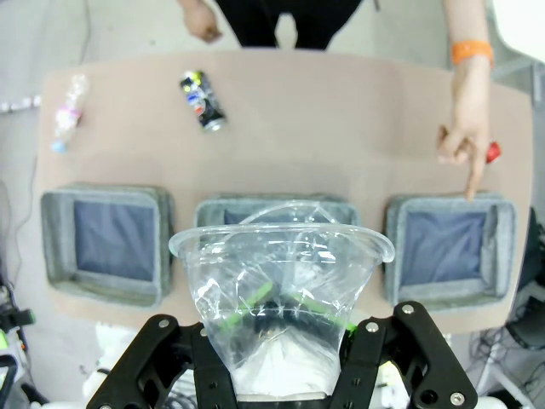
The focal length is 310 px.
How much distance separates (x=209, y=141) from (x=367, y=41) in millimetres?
1204

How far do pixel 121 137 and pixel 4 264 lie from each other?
1929 millimetres

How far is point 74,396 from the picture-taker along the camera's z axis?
169.8cm

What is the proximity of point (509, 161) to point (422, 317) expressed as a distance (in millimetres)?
700

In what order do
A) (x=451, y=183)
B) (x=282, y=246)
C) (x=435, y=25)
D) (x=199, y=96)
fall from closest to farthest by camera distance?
(x=282, y=246), (x=199, y=96), (x=451, y=183), (x=435, y=25)

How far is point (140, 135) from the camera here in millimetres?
585

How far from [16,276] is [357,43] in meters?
2.536

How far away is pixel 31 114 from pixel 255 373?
210.1cm

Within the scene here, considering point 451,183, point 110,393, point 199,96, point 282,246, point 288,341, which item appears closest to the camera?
point 110,393

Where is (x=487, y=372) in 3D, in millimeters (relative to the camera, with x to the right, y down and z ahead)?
(1525, 1134, 1586)

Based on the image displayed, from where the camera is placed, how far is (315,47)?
828mm

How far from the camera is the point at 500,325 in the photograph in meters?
0.621

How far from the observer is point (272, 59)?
0.561 meters

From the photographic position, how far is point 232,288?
11.1 cm

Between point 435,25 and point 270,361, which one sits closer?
point 270,361

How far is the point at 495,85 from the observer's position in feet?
1.798

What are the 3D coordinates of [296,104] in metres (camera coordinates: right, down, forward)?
(0.051, -0.203, 0.571)

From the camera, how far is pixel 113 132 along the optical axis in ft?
1.921

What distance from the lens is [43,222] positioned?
1.741ft

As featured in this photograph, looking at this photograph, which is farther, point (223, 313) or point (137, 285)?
point (137, 285)

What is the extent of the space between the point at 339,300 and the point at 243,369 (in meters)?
0.042

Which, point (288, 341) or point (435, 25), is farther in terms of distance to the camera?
point (435, 25)

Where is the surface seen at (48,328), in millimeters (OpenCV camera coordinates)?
(-1515, 801, 1636)
